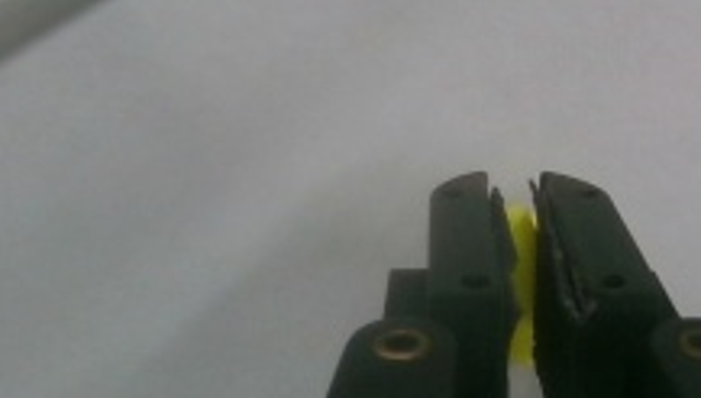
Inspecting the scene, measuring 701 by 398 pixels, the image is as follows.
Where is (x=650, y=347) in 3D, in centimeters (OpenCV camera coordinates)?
(3.0, 1.5, 6.6)

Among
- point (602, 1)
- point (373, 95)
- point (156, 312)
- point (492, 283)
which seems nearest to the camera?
point (492, 283)

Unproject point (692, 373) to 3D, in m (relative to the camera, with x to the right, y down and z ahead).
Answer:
(0.032, 0.016, 0.061)

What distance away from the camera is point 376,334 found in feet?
0.240

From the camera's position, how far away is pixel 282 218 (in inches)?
4.88

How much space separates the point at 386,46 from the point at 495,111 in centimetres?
2.6

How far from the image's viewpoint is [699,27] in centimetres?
15.9

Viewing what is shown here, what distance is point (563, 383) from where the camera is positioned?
78mm

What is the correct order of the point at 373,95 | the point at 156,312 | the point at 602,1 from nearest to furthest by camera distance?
the point at 156,312
the point at 373,95
the point at 602,1

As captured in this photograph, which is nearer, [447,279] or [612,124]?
[447,279]

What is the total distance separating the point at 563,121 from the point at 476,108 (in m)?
0.019

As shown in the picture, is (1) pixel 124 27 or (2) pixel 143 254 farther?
(1) pixel 124 27

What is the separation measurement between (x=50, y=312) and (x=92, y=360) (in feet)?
0.033

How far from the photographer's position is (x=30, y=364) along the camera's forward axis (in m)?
0.109

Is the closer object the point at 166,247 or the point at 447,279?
the point at 447,279

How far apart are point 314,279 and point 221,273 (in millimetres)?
15

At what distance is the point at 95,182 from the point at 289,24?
49mm

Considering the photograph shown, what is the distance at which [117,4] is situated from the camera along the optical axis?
0.462 ft

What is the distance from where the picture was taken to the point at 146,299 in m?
0.115

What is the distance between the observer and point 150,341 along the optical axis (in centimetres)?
11.2

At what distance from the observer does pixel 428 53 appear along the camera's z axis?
0.475 ft

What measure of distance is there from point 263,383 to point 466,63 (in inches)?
3.00

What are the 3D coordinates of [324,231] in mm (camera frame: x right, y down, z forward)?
(-4, 6, 123)
